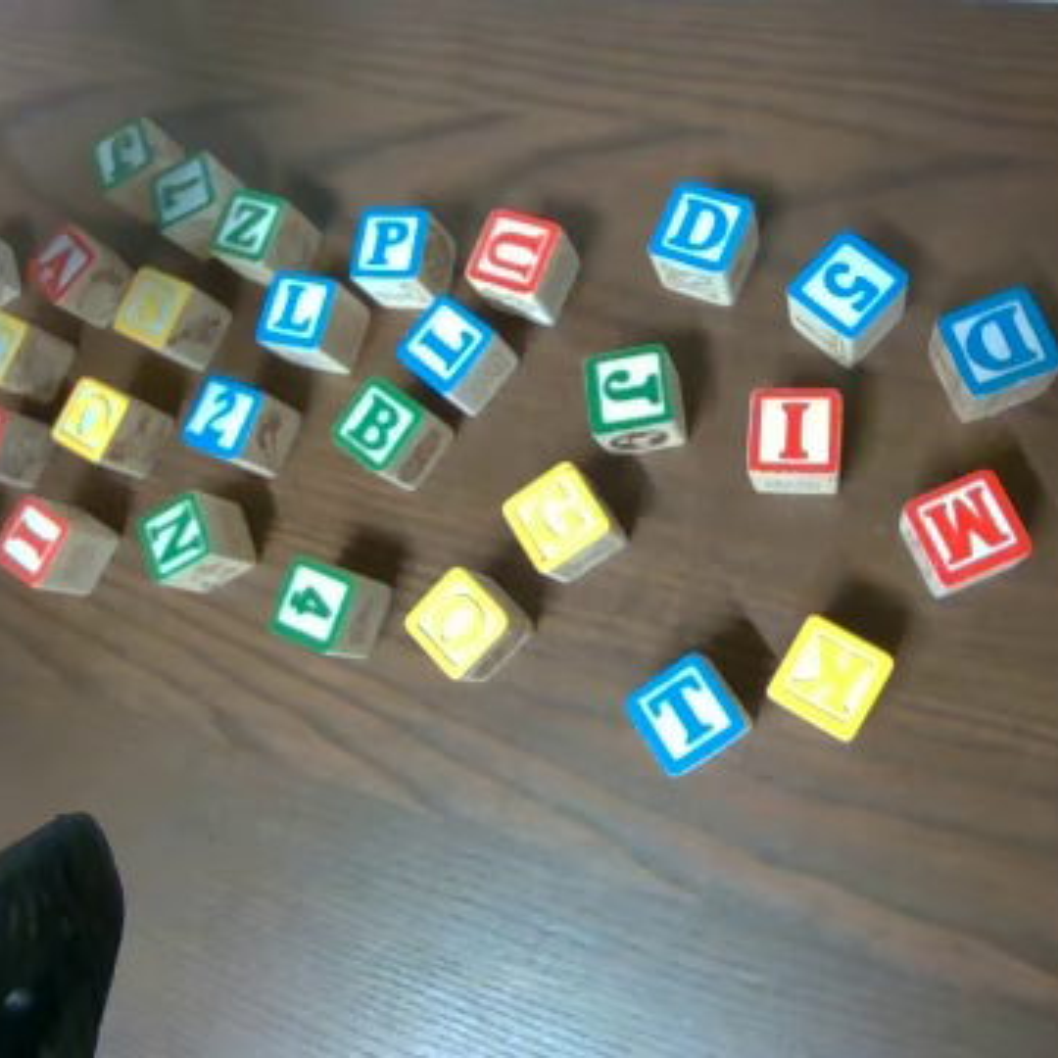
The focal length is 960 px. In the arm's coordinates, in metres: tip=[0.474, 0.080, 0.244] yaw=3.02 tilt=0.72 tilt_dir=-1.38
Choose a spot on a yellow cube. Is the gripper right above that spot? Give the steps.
Yellow cube: pixel (836, 671)
Spot straight below the gripper: (762, 799)
Error right in the picture ≈ 0.026 m
Error up in the picture ≈ 0.040 m
Picture right, in the arm's axes = (cos(yaw), sin(yaw)) = (cos(3.02), sin(3.02)) = (-0.993, 0.121)
Picture up, in the arm's axes = (-sin(yaw), cos(yaw)) = (-0.121, -0.993)
Move = error right × picture right + error up × picture up = 0.026 × (-0.993, 0.121) + 0.040 × (-0.121, -0.993) = (-0.031, -0.037) m
Goal = tip + move = (0.474, 0.080) + (-0.031, -0.037) = (0.443, 0.043) m
Distance to move = √((-0.031)² + (-0.037)²) = 0.048 m
Lined up (within 0.02 m)? 0.048 ≥ 0.02, so no
